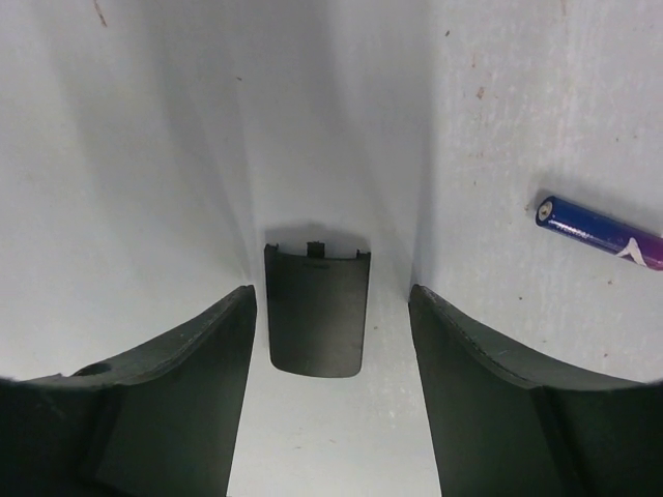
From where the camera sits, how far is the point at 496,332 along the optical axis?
3.92 inches

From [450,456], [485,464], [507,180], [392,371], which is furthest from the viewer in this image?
[392,371]

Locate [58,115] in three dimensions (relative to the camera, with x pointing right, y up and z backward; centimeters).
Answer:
(-9.5, 4.6, -13.6)

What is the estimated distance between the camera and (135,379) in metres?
0.07

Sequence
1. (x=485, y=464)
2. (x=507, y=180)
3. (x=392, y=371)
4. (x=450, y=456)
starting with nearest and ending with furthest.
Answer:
(x=485, y=464)
(x=450, y=456)
(x=507, y=180)
(x=392, y=371)

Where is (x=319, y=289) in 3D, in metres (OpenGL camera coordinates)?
(-0.006, -0.014, -0.149)

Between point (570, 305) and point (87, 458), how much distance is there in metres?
0.15

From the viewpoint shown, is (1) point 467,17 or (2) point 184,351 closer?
(2) point 184,351

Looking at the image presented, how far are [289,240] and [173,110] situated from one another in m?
0.06

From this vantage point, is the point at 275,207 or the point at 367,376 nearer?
the point at 275,207

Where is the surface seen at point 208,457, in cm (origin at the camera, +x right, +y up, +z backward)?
(-3.0, -4.9, -9.6)

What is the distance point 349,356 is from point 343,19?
120mm

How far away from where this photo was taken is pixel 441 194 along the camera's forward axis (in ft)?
0.44

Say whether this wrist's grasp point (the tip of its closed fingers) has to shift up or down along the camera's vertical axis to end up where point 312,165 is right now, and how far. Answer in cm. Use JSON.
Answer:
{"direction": "up", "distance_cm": 4.5}

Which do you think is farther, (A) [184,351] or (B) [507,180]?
(B) [507,180]

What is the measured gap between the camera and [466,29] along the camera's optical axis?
11.1cm

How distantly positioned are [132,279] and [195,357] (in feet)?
0.31

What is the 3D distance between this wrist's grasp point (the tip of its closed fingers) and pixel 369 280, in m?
0.01

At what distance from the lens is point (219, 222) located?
14.8cm

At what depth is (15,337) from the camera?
188 millimetres

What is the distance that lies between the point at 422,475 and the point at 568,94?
0.18 m

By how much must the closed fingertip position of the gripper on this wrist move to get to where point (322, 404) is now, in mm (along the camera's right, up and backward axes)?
(-5, -53, -35)

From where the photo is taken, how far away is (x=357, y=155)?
0.13 metres

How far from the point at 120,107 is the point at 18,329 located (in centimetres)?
12.5

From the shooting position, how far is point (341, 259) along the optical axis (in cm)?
14.5

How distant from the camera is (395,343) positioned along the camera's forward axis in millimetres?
163

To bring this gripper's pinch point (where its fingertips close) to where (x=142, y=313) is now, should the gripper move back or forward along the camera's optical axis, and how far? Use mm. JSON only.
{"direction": "forward", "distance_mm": 22}
